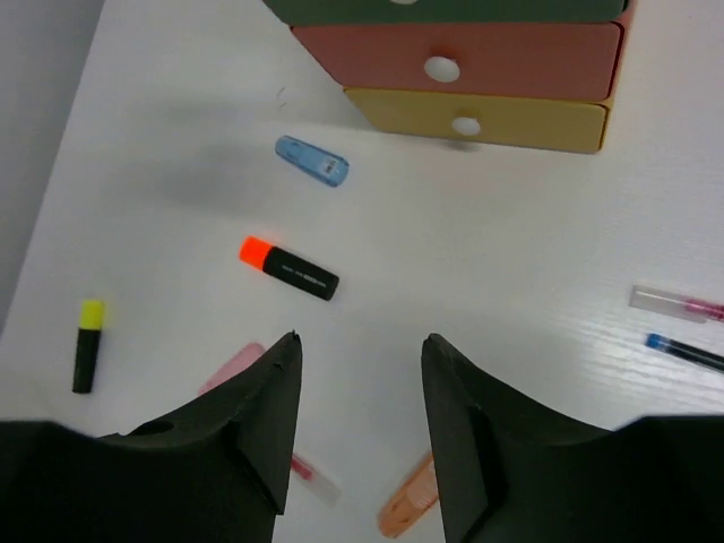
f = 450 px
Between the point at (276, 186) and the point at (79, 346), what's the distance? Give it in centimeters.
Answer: 29.3 centimeters
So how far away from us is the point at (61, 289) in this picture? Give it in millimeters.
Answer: 550 millimeters
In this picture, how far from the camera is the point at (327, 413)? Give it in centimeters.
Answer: 37.8 centimeters
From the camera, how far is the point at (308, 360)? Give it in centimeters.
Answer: 39.4 centimeters
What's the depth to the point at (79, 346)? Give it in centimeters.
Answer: 49.4 centimeters
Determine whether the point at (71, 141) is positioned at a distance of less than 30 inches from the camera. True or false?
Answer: True
